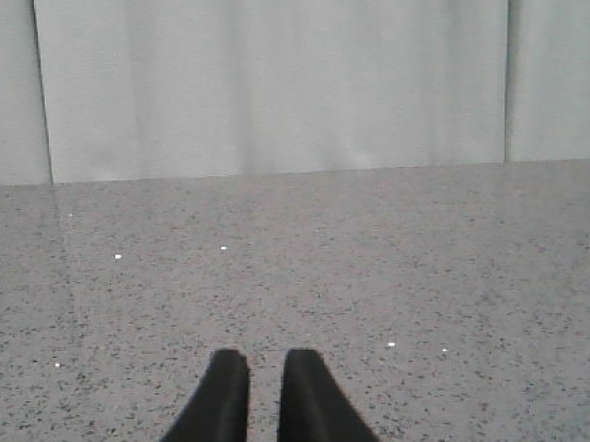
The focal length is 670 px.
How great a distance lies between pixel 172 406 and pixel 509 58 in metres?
0.485

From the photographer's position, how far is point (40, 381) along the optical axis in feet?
1.028

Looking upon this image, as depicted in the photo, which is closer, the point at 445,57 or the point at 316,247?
the point at 316,247

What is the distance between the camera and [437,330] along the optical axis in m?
0.355

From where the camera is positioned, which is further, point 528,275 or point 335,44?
point 335,44

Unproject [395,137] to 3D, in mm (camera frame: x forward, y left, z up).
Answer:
(645, -96, 80)

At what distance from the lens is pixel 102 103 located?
59.2cm

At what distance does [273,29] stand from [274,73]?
4.1 cm

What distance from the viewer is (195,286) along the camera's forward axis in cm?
40.7

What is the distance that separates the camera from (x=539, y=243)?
46.5 centimetres

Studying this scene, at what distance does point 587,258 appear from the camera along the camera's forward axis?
442mm

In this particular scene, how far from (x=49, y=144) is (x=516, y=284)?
420mm

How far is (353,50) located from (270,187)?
151mm

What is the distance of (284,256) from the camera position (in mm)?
447

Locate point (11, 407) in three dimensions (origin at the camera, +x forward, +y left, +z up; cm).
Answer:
(29.4, 12.5, -8.2)

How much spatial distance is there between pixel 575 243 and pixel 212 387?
41.9 cm

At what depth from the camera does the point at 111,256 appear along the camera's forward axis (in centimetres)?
45.1

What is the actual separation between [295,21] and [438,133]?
176 mm

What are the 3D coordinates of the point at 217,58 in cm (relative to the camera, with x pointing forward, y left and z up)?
(60.3, 7.0, 14.8)

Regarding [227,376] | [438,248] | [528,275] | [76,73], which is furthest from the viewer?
[76,73]

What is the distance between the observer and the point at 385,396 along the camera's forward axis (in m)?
0.300

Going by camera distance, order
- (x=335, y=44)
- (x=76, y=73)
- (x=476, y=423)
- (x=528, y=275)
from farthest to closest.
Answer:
(x=335, y=44) → (x=76, y=73) → (x=528, y=275) → (x=476, y=423)

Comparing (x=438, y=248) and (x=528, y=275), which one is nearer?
(x=528, y=275)
